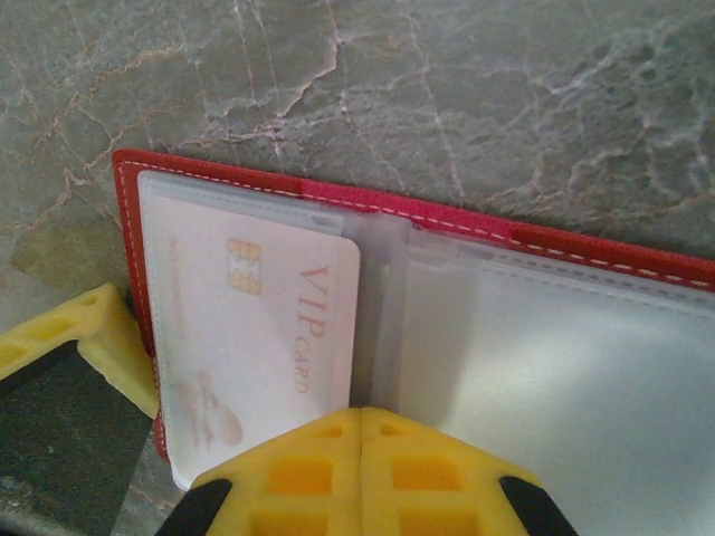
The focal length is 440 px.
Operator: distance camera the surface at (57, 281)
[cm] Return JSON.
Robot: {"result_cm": 16.0}
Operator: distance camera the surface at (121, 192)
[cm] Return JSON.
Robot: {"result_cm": 12.1}
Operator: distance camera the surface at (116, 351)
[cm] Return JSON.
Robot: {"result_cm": 11.3}
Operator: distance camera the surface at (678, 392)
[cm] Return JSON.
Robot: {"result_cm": 6.5}
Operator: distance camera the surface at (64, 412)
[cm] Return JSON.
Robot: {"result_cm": 10.0}
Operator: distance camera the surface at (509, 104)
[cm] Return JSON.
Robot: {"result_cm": 6.8}
